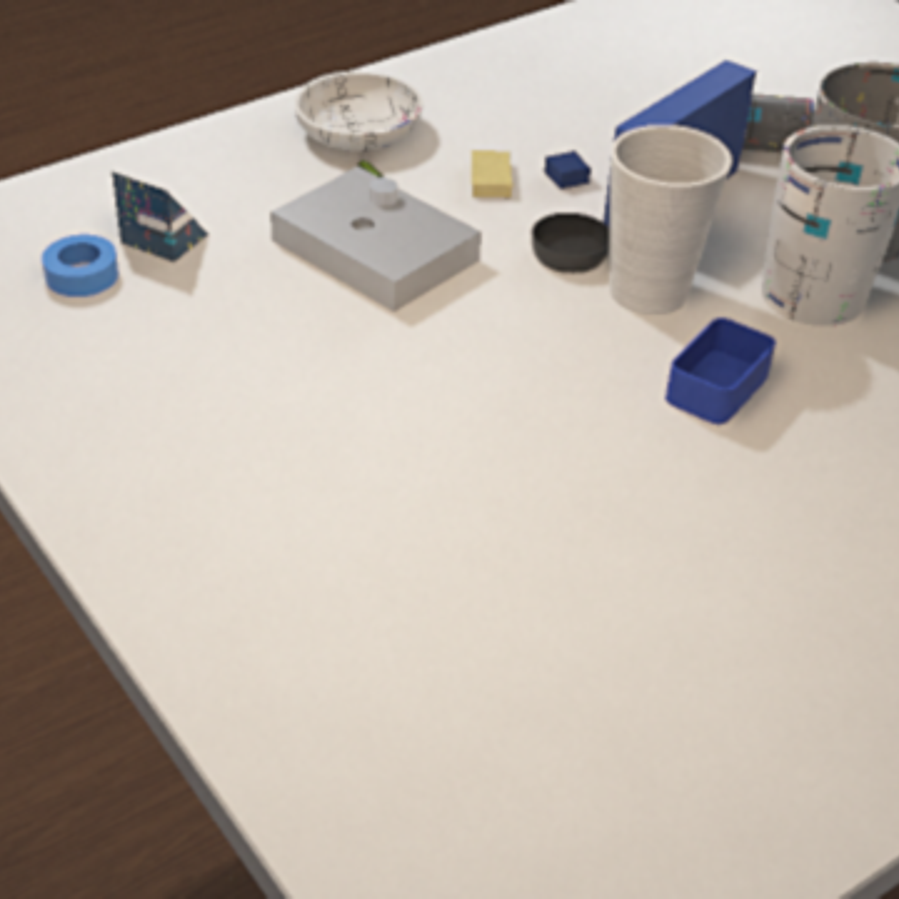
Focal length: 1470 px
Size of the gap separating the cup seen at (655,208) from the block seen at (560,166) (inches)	4.6 inches
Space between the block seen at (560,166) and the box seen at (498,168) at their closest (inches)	1.1 inches
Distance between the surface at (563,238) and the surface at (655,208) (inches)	5.6 inches
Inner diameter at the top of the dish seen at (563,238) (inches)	2.2 inches
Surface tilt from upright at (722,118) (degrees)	0°
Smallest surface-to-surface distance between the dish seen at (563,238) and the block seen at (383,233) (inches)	1.5 inches
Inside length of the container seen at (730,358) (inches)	2.7 inches
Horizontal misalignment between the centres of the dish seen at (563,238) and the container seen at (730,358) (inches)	7.1 inches
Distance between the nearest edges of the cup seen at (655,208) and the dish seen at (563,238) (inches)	0.5 inches
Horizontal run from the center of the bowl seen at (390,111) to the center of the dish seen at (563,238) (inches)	9.5 inches
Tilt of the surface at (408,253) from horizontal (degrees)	0°
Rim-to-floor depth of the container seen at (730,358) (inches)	1.1 inches
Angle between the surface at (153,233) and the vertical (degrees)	0°
